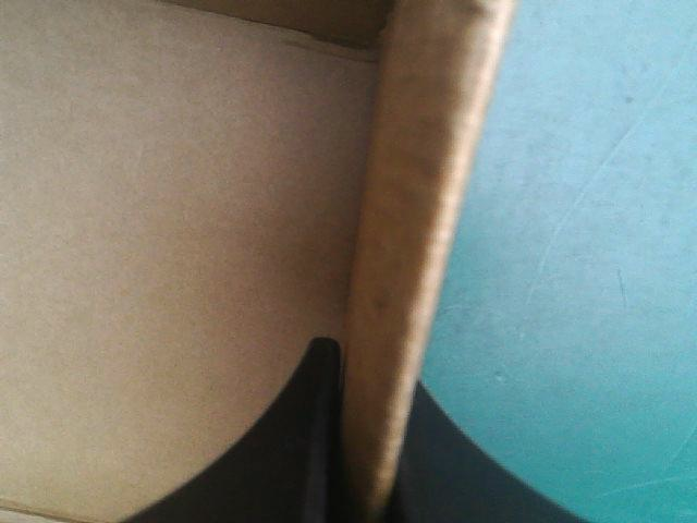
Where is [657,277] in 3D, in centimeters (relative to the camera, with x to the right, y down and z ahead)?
(9.2, 1.2, 16.2)

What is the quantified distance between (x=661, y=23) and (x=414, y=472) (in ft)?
0.450

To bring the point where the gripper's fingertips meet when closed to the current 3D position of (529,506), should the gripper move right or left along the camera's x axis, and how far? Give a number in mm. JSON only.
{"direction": "right", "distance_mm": 20}

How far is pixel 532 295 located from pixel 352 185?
6.5 centimetres

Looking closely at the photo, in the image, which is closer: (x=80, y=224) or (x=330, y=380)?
(x=330, y=380)

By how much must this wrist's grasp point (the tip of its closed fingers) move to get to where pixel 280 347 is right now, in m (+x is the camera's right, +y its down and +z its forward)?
(-0.023, 0.003, 0.048)

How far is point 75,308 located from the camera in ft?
0.549

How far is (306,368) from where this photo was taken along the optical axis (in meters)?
0.101

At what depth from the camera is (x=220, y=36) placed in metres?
0.144

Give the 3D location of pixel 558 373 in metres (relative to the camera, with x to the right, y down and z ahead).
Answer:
(0.066, 0.043, 0.171)

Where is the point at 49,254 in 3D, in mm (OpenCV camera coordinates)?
(-89, 5, 162)

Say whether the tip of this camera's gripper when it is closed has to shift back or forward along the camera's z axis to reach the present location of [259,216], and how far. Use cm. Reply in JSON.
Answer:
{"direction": "forward", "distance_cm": 3.6}

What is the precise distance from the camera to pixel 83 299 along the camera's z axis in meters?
0.167

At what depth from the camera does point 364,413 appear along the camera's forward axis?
8.0 cm

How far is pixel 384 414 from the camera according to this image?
75 millimetres

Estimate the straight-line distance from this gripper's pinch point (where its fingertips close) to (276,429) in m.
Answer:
0.043

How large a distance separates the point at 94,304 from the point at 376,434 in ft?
0.403

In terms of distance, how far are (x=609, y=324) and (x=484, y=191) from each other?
58mm

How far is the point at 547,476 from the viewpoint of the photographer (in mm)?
180

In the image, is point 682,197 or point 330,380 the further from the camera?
point 682,197

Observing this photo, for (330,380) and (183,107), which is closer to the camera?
(330,380)

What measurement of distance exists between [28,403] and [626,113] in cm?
20.3

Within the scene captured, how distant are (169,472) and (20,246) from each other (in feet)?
0.286

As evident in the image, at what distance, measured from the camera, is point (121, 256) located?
0.162 m

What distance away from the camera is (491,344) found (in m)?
0.169
